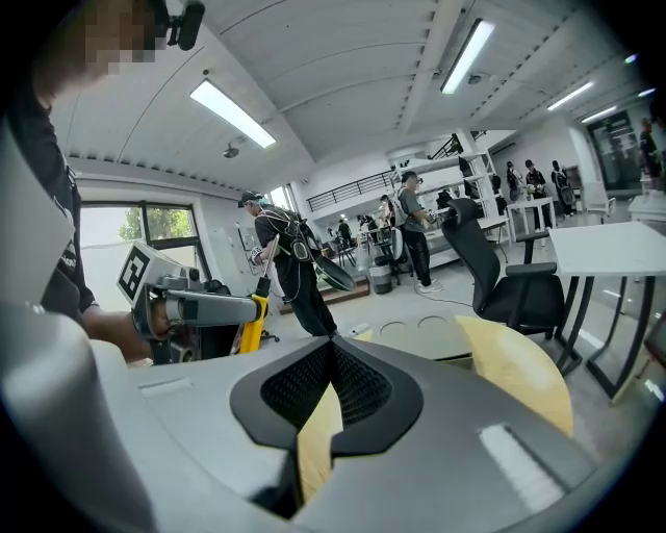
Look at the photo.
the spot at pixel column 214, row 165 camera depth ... 78.4 inches.
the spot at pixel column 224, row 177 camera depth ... 96.8 inches.
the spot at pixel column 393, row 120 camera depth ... 89.4 inches.
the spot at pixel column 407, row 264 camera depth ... 111.5 inches.
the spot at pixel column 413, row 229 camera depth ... 77.4 inches.
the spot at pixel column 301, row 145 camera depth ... 86.0 inches.
